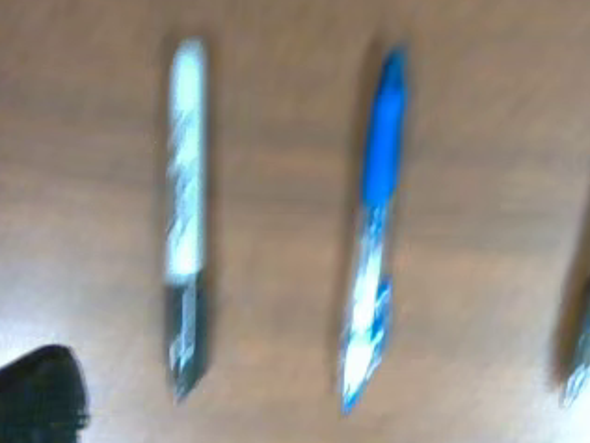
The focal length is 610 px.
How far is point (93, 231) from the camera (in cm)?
23.1
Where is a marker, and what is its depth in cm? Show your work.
Pixel: (187, 201)
Edge pixels: (186, 41), (186, 397)
Apparent size = 397 − 41 = 356 px
Physical size ≈ 14.1 cm
Depth = focal length × physical size ÷ apparent size = 610 × 14.1 ÷ 356 = 24.2 cm
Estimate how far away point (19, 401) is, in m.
0.079
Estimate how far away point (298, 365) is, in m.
0.246
